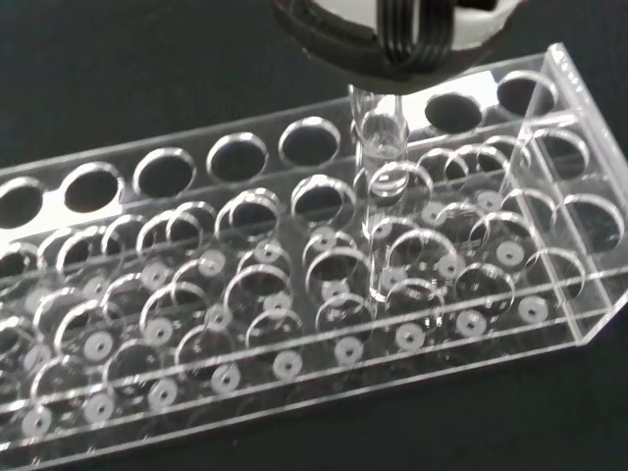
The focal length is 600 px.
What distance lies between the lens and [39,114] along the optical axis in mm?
303

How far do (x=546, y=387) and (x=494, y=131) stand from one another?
3.80 inches

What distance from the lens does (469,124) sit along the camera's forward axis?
10.88 inches

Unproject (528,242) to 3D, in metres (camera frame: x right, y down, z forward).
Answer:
(0.084, 0.003, 0.240)

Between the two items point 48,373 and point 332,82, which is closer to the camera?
point 48,373

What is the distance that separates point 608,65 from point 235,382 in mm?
226

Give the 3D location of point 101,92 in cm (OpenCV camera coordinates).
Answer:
(-10.9, -7.3, 30.7)

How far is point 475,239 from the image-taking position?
24.4 centimetres

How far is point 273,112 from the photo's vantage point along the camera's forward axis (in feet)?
0.958

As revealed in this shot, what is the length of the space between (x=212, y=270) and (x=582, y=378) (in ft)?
0.480

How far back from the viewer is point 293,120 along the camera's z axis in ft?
0.645

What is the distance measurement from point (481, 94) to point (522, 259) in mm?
72

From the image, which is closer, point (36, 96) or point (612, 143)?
point (612, 143)

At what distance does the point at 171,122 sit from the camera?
0.294 m

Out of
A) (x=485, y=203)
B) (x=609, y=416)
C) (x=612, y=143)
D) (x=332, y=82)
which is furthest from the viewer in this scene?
(x=332, y=82)

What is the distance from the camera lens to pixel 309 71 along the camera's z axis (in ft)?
0.991

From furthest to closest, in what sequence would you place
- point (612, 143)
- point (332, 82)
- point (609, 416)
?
point (332, 82) > point (609, 416) > point (612, 143)

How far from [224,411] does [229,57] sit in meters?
0.180

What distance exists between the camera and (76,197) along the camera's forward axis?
0.277 metres

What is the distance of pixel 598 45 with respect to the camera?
29.4 cm

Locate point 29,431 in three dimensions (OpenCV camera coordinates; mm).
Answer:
(-107, 73, 227)

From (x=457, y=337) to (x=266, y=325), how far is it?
7.3 cm

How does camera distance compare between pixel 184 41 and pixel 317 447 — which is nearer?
pixel 317 447
